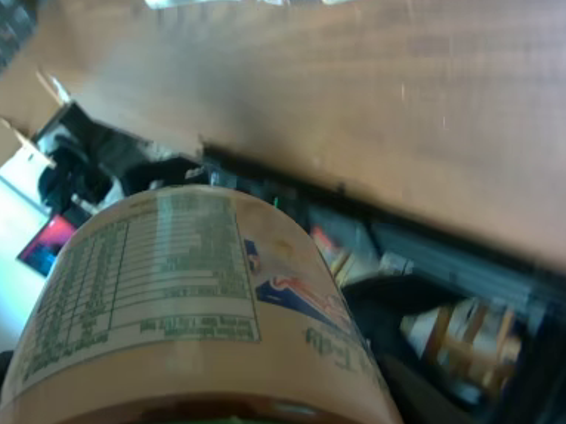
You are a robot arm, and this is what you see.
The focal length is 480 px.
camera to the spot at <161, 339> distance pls Roughly 0.067 metres.
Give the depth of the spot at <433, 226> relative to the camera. Roughly 0.426 metres.
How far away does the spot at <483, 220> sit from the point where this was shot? Roughly 0.372 metres.
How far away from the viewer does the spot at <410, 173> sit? Roughly 0.377 metres.
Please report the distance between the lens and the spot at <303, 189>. Roughly 0.491 metres.
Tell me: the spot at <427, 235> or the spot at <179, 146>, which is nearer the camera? The spot at <427, 235>.
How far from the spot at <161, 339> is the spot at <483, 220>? Roughly 0.345 metres.
